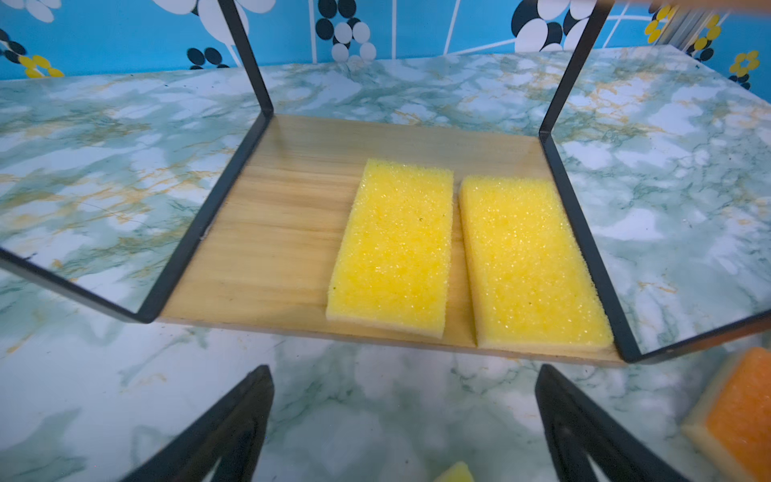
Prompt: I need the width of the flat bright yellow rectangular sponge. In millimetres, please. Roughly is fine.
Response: 68

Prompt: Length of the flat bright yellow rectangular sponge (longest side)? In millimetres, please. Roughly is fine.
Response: 115

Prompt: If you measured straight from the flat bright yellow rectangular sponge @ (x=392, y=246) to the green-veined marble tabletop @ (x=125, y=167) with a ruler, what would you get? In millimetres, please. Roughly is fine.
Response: 261

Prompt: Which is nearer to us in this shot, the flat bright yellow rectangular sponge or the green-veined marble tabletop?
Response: flat bright yellow rectangular sponge

